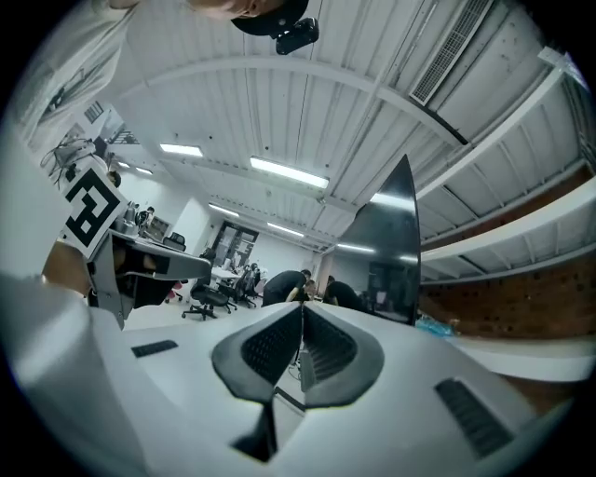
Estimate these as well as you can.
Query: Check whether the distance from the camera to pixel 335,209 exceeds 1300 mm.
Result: yes
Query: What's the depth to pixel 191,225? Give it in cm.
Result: Looks like 400.4 cm.
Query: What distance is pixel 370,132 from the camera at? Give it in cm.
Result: Pixel 370,132 sits about 133.8 cm away.
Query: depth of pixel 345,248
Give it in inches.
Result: Roughly 43.5 in from the viewpoint.
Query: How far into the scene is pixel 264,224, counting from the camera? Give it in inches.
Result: It's roughly 187.8 in from the lens.
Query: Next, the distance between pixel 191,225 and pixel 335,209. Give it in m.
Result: Somewhere around 4.575 m.
